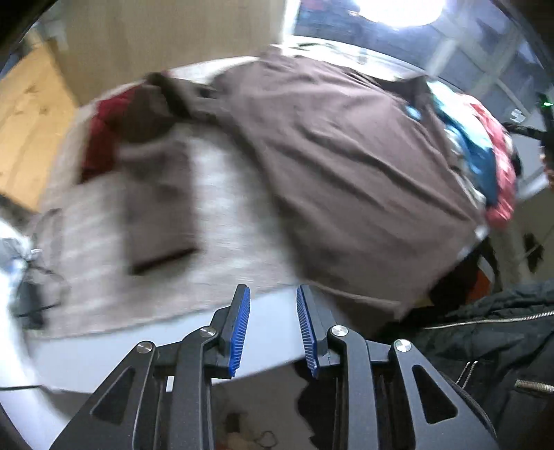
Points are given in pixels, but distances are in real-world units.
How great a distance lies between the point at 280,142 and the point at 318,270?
0.174 meters

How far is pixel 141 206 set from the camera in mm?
210

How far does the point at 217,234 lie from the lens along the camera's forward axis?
0.701ft

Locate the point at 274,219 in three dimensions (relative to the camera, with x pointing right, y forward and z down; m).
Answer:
(-0.001, 0.228, -0.014)

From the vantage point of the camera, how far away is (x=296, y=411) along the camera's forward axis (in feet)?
0.513

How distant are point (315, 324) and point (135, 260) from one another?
0.189 m

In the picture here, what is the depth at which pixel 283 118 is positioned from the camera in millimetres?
289

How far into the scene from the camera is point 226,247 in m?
0.210

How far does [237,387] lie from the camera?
0.161 meters

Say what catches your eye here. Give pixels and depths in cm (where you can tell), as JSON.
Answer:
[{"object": "dark red garment", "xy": [100, 138]}, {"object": "brown shirt", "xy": [346, 166], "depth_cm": 26.6}]

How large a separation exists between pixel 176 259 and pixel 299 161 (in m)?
0.186

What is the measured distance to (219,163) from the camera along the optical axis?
24.6cm

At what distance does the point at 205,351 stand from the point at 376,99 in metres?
0.515

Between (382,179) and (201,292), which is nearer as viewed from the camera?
(201,292)

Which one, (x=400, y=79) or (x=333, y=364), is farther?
(x=400, y=79)

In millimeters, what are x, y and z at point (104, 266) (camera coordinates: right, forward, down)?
(-198, 186, 39)

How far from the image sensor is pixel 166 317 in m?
0.176
